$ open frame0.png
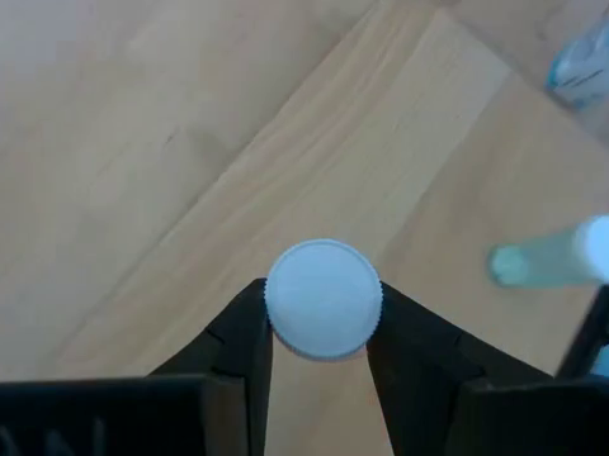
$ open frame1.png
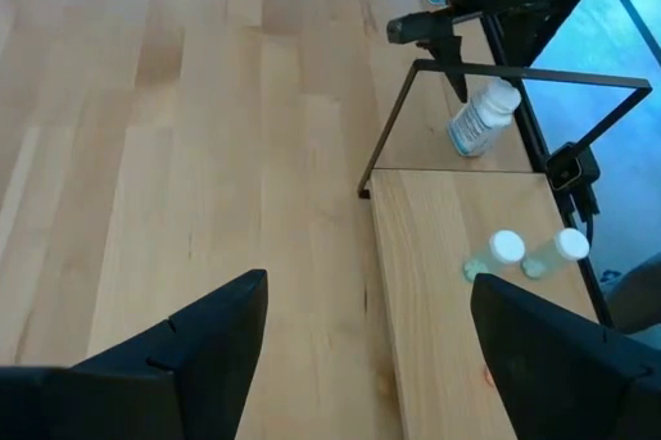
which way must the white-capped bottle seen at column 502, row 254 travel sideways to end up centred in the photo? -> Left.
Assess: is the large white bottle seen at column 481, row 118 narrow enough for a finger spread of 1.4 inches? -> No.
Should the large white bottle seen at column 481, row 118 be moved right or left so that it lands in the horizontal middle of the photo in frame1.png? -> Left.
